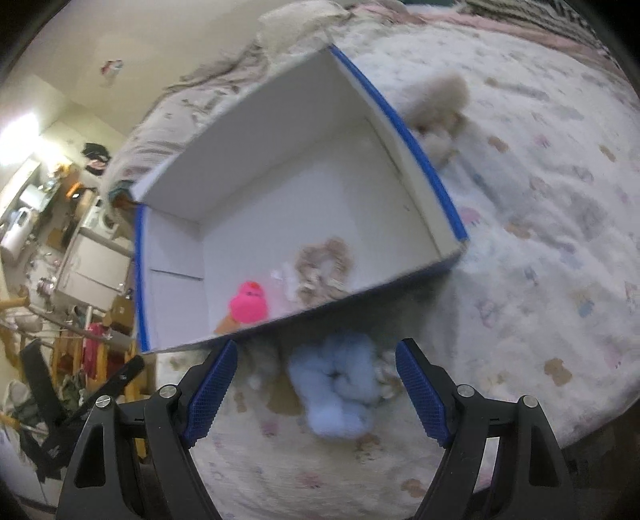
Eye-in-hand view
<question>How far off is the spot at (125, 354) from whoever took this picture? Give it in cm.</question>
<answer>121.2 centimeters</answer>
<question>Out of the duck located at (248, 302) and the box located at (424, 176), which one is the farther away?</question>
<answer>The duck</answer>
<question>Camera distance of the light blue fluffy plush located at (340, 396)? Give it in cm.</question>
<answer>16.2 centimeters</answer>
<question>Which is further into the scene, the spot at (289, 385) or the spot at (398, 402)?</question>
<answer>The spot at (289, 385)</answer>
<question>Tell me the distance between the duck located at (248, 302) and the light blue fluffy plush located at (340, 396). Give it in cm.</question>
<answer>15.3 centimeters</answer>
